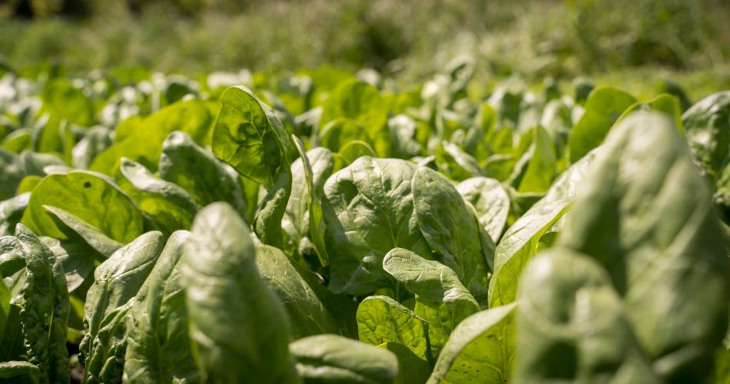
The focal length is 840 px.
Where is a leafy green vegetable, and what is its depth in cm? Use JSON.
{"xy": [83, 206], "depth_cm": 53.3}
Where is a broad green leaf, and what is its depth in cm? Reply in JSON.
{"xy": [532, 233], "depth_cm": 41.4}
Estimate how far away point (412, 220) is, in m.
0.482
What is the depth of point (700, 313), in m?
0.309
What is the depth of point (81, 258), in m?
0.528
